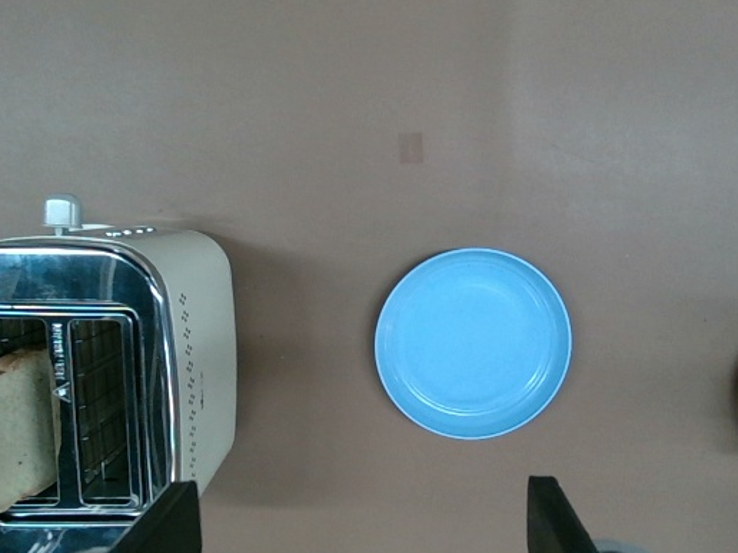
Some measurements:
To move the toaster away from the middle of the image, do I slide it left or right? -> left
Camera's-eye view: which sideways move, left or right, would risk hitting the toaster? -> left
